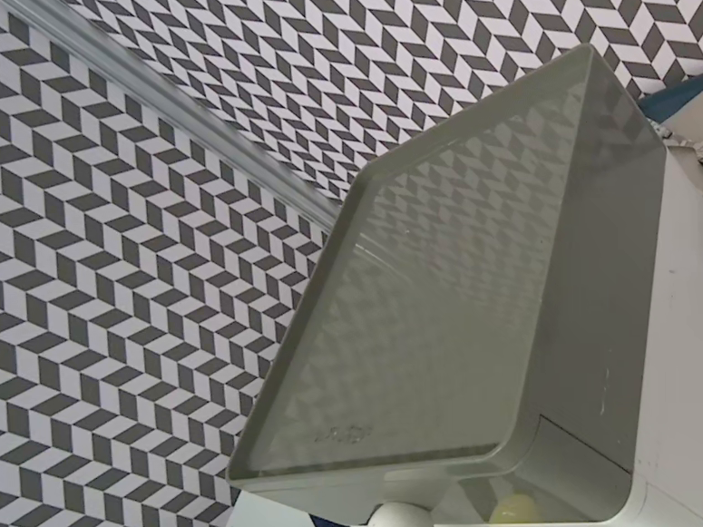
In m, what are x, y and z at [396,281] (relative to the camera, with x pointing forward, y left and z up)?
(0.298, -0.024, -0.009)

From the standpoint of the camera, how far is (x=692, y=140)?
0.451 metres

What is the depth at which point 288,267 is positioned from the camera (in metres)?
0.935

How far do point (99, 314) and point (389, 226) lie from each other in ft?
1.855

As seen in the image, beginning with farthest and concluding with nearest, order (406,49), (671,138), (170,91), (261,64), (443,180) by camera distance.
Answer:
1. (170,91)
2. (261,64)
3. (406,49)
4. (671,138)
5. (443,180)

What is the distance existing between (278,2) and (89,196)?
1.034ft

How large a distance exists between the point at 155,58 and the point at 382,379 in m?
0.667

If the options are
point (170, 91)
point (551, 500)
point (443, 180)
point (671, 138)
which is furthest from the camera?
point (170, 91)

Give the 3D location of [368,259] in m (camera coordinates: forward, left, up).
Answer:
(0.333, -0.012, 0.001)

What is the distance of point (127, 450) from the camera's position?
0.811 metres

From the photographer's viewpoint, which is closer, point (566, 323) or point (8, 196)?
point (566, 323)

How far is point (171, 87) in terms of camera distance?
86.8 cm

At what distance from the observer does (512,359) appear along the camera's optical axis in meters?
0.205

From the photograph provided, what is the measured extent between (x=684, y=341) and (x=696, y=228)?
69 mm

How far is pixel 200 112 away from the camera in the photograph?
88.0 cm

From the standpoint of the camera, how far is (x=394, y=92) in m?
0.705

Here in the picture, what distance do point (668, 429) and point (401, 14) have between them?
0.480 metres

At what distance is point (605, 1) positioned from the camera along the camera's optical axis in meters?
0.489

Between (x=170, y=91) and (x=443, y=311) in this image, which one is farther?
(x=170, y=91)

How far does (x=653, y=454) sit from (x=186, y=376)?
696mm

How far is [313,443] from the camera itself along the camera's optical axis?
28.4 centimetres

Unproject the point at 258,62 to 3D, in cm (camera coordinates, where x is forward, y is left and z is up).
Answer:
(76.7, 9.0, 21.0)

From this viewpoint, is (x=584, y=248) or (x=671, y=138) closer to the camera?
(x=584, y=248)
